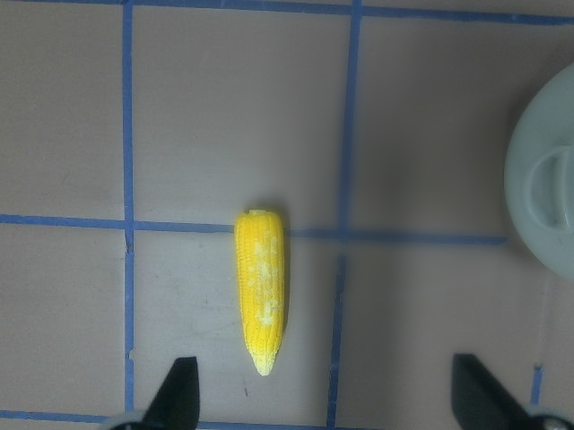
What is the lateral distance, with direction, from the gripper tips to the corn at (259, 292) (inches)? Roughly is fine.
left by 2 in
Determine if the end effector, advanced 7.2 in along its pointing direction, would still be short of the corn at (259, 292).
yes
